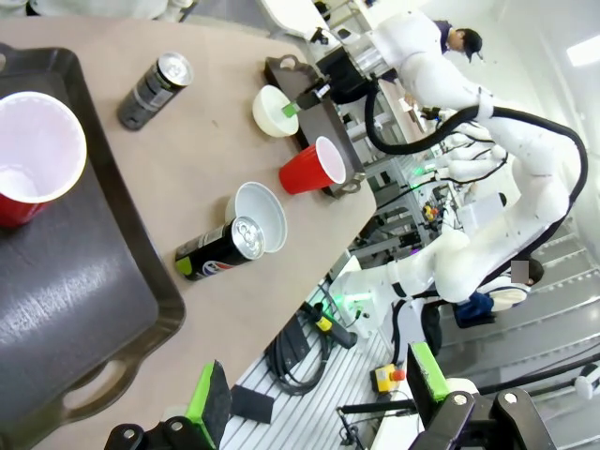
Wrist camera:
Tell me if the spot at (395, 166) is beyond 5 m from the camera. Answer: No
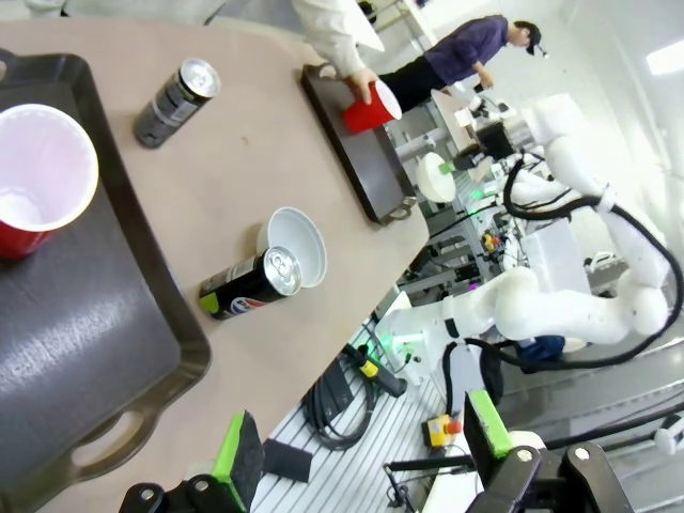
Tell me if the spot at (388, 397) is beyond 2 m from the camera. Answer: No
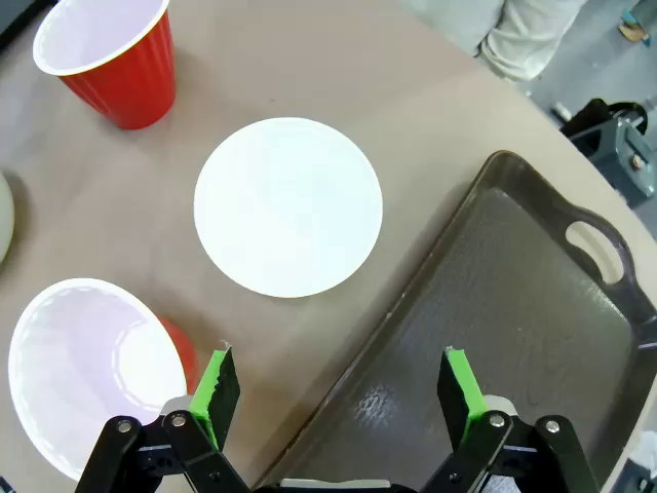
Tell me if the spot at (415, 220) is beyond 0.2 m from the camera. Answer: Yes
